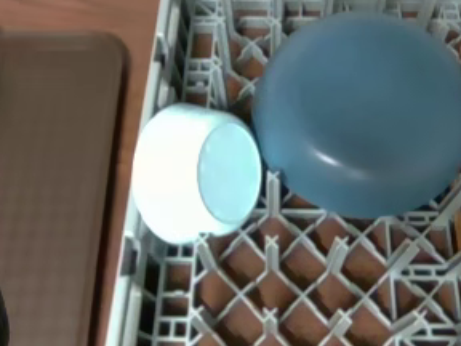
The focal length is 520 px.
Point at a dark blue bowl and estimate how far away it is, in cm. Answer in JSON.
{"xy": [362, 100], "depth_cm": 43.4}
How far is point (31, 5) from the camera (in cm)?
62.7
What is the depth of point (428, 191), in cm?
42.9
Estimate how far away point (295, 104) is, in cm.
43.2
